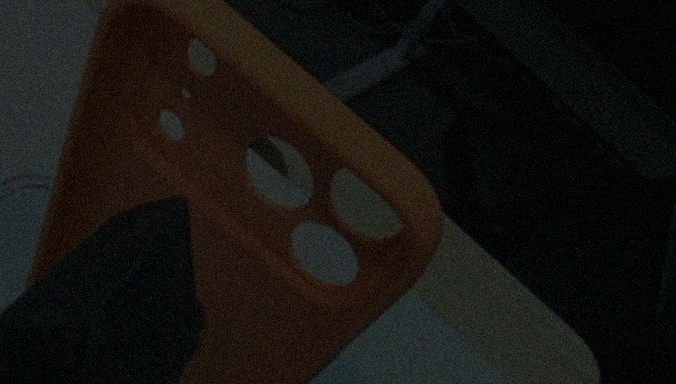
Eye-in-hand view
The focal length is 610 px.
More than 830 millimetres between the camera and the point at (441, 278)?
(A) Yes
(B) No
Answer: (B) No
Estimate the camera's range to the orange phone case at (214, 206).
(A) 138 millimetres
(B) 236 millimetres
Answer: (A) 138 millimetres
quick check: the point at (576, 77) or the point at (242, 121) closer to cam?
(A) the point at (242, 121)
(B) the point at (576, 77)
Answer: (A) the point at (242, 121)
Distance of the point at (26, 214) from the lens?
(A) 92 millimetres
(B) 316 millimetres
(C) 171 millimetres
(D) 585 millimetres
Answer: (C) 171 millimetres
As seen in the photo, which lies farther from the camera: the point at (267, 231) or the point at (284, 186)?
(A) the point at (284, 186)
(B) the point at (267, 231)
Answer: (A) the point at (284, 186)
